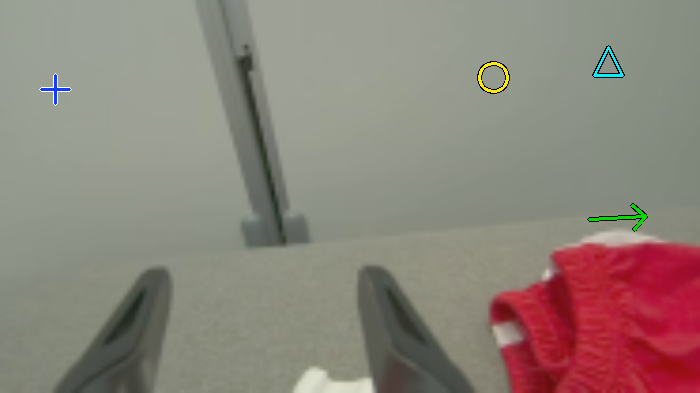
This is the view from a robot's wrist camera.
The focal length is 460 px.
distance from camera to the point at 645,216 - 430 mm
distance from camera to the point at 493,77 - 675 mm
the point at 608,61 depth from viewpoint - 671 mm
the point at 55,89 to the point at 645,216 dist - 755 mm
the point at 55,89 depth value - 662 mm
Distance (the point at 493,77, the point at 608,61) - 137 mm
